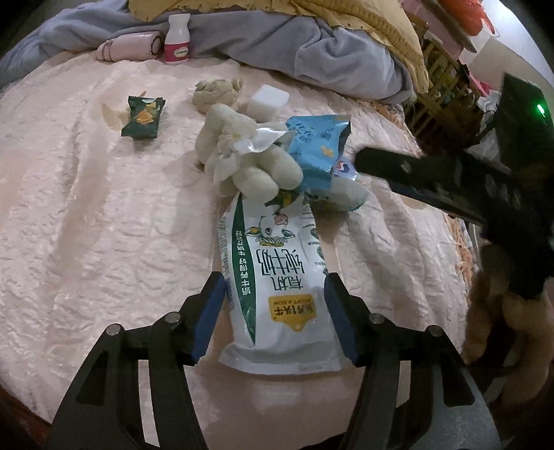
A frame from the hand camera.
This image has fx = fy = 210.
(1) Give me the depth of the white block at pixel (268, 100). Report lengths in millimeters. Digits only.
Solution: 226
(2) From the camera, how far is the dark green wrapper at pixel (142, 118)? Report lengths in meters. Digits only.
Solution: 0.168
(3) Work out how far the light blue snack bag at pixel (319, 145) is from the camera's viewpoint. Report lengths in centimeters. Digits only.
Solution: 15.8
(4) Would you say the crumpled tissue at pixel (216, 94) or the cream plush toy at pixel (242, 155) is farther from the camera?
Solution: crumpled tissue
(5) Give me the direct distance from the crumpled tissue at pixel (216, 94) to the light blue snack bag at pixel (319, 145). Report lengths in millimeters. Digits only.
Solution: 145
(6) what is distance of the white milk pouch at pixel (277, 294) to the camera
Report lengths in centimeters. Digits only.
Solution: 11.2
